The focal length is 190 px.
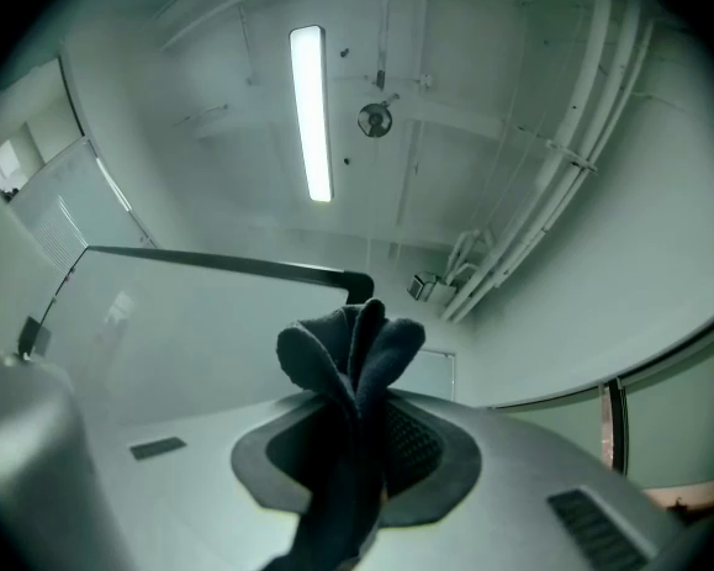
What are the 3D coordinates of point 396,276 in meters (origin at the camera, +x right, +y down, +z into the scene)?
(0.560, -0.125, 2.615)

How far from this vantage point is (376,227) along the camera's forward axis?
2466mm

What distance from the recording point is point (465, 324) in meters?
2.173

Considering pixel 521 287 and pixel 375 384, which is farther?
pixel 521 287

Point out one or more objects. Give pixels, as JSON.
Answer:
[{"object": "cloth", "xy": [349, 350]}]

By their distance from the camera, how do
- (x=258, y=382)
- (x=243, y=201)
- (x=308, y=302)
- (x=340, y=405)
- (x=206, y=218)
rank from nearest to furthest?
1. (x=340, y=405)
2. (x=258, y=382)
3. (x=308, y=302)
4. (x=206, y=218)
5. (x=243, y=201)

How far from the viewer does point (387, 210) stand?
2.225 meters

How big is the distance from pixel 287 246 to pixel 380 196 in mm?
1565

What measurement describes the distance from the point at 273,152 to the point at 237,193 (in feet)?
3.225

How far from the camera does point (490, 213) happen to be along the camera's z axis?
5.582ft

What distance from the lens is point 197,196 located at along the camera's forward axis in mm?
1912

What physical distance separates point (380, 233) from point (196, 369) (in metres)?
2.586

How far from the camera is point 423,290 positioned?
230.9 cm

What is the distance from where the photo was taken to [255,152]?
6.133ft

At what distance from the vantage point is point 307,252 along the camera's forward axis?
106.47 inches

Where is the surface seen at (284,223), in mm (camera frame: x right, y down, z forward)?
(-1137, -977, 2764)

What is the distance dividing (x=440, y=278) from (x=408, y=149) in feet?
4.912

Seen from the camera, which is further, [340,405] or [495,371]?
[495,371]
